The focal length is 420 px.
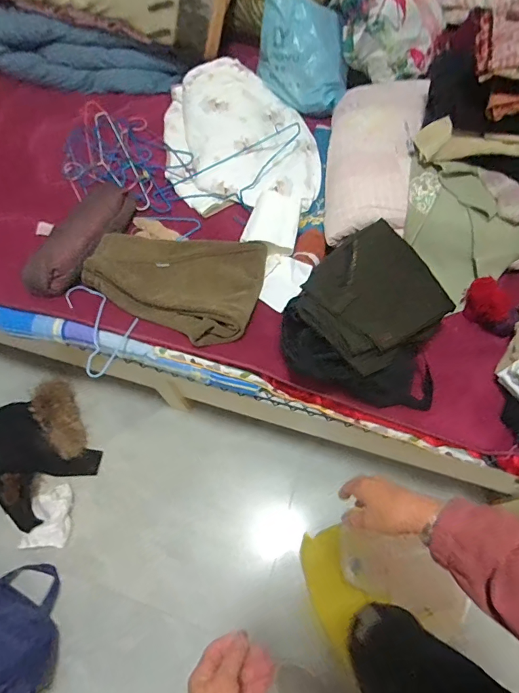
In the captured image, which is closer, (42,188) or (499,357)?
(499,357)

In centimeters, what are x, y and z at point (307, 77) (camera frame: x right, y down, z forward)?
(13.8, -76.8, 119.6)

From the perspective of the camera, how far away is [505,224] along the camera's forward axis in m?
0.93

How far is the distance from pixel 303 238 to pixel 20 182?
0.89 meters

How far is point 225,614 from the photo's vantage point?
1120 mm

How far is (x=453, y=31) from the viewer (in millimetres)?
1377

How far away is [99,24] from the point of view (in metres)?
1.24

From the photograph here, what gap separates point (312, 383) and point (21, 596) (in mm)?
998

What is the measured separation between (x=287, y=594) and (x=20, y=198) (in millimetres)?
1364

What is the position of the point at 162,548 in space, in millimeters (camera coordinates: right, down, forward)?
(-274, 571, 1187)

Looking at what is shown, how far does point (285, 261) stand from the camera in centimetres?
104.7

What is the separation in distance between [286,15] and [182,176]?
1.681 feet

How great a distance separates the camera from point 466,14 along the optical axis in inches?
52.41

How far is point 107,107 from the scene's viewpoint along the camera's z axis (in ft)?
4.46

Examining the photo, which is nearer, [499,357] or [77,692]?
[499,357]

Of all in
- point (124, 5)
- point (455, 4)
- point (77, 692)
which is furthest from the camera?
point (455, 4)

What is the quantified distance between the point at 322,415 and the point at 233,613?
61.7cm

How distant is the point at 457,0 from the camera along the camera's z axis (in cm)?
138.0

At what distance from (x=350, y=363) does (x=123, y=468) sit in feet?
2.64

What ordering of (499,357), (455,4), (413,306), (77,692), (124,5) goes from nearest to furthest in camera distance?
(413,306) < (499,357) < (77,692) < (124,5) < (455,4)

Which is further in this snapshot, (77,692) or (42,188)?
(42,188)

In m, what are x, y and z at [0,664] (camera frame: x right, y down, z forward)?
(-0.638, 0.784, 1.035)

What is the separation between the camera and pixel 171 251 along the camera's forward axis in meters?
1.03
